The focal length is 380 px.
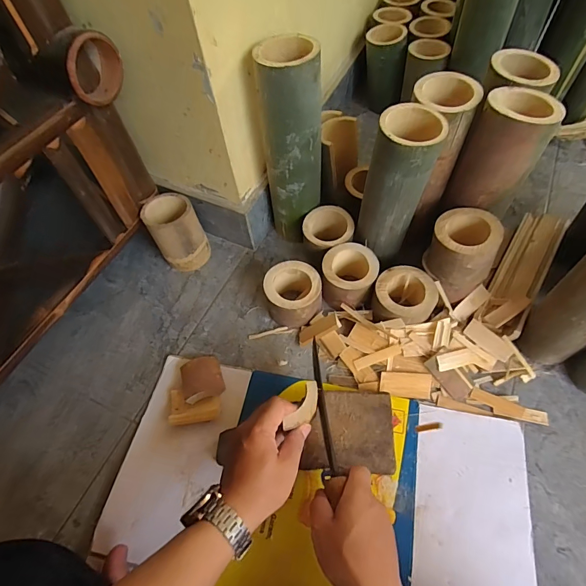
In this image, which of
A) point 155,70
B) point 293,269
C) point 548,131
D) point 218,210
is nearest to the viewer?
point 548,131

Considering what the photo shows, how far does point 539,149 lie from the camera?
0.485 m

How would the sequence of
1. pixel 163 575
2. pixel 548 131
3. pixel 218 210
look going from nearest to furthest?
pixel 163 575, pixel 548 131, pixel 218 210

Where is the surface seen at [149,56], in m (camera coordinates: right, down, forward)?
(-0.191, -0.315, 0.508)

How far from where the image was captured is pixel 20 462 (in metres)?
0.560

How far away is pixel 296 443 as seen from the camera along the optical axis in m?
0.441

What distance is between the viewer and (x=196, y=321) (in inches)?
26.26

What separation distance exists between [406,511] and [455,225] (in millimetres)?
401

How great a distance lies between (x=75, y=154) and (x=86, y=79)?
98 millimetres

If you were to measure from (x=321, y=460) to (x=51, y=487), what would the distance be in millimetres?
388

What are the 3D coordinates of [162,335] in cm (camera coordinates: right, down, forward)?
(-22.6, 7.3, 65.8)

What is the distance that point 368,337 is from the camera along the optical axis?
59.4 cm

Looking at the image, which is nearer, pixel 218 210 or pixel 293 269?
pixel 293 269

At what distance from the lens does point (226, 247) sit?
756mm

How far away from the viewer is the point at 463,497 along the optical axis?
49.3 centimetres

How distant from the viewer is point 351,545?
35.7cm

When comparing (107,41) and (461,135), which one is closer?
(107,41)

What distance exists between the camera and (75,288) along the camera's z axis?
59.1 cm

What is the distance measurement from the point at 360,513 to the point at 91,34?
617mm

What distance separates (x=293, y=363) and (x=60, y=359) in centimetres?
39.5

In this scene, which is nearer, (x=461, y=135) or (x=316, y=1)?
(x=461, y=135)

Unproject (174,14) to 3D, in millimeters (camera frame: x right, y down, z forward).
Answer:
(-135, -317, 433)

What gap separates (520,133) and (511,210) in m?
0.333
